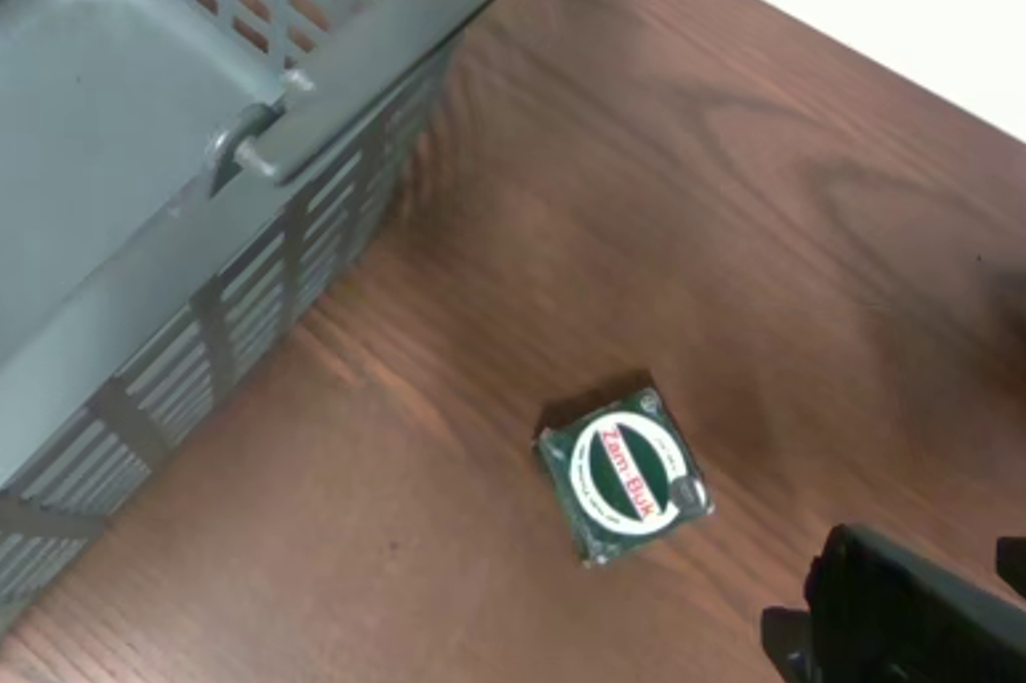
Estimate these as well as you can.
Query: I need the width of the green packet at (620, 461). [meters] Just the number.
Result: 0.066
